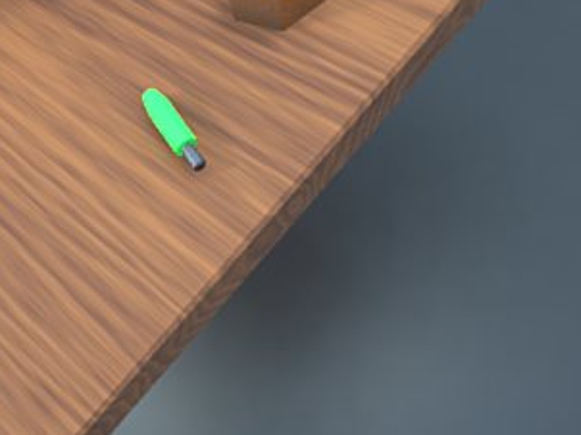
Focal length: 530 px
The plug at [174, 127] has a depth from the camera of 21 centimetres.
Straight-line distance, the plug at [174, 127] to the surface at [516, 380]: 90 centimetres.
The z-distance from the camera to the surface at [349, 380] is 96 centimetres.
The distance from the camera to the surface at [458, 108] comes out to 114 centimetres.
